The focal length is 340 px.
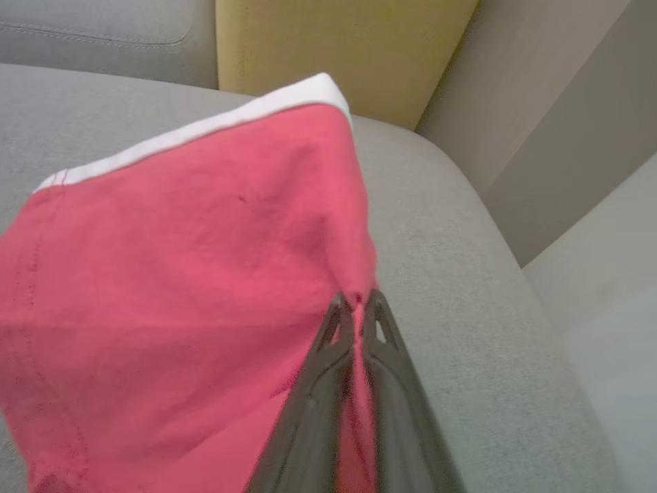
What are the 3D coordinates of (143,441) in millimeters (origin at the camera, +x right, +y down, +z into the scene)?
(-62, 65, 110)

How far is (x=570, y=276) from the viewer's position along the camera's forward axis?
56.2cm

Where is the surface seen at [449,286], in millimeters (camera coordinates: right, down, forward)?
(97, 32, 262)

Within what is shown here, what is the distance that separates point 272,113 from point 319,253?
0.182ft

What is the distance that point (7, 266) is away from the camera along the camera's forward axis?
0.122 m

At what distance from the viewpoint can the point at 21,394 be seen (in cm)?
11.7

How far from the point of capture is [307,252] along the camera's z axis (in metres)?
0.104

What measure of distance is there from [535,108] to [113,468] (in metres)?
0.474

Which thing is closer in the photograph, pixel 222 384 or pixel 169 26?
pixel 222 384

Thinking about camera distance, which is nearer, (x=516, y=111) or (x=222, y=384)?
(x=222, y=384)

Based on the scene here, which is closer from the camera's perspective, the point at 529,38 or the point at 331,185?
the point at 331,185

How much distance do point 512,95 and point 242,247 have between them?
1.418 ft

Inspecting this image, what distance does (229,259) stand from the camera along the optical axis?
11.0 centimetres

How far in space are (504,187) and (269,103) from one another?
0.415 meters

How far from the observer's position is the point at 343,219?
9.7 cm

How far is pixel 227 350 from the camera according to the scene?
104 mm

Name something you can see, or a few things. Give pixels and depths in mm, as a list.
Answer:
- garment (175, 260): 113 mm

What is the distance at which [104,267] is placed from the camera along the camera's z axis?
0.118 meters
